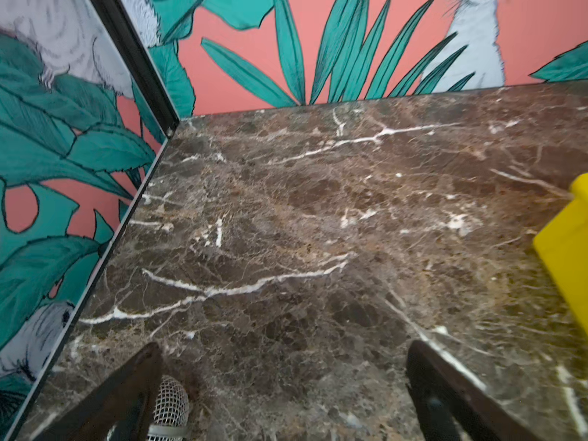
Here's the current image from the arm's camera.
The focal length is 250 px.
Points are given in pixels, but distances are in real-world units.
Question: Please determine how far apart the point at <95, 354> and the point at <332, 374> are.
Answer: 8.7 inches

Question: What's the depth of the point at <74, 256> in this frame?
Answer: 11.7 inches

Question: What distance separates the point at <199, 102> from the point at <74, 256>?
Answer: 12.0 inches

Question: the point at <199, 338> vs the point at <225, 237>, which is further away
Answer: the point at <225, 237>

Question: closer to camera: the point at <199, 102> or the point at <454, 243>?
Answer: the point at <454, 243>

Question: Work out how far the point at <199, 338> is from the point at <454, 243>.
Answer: 10.4 inches

